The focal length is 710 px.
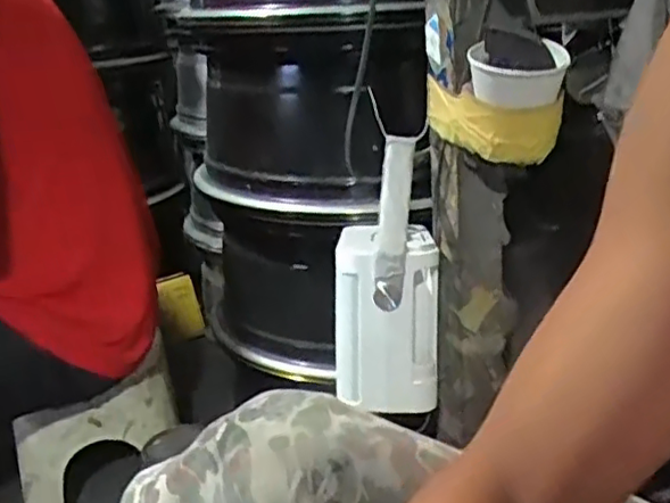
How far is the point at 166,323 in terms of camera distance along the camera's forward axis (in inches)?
59.86

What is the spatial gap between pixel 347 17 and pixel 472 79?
0.890 ft

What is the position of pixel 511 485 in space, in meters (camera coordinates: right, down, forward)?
(0.071, 0.095, 0.288)

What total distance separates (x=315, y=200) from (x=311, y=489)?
1.624ft

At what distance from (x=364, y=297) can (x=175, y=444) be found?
1.562 feet

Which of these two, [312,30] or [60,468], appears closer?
[312,30]

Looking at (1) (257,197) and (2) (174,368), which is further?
(2) (174,368)

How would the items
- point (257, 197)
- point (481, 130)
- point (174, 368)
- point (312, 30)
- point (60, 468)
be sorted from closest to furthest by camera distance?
point (481, 130) → point (312, 30) → point (257, 197) → point (60, 468) → point (174, 368)

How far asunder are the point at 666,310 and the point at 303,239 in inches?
27.13

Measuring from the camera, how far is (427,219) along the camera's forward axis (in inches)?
34.13

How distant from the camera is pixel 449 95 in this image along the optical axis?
0.667 meters

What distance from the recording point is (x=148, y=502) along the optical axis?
494 mm

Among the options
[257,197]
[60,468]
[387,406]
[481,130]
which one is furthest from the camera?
[60,468]

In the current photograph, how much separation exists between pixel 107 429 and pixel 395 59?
2.108 feet

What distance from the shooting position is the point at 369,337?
0.659 m

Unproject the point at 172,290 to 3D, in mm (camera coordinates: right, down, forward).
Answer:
(-373, 90, 1618)

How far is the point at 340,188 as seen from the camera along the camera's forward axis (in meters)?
0.894

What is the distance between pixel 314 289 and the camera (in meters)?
0.969

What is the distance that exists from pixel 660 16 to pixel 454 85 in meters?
0.195

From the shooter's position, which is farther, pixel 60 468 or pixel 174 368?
pixel 174 368

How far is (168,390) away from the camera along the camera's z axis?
1.059 meters

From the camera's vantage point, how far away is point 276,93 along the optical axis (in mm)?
933

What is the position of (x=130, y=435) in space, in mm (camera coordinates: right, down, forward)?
(-294, 263, 1010)
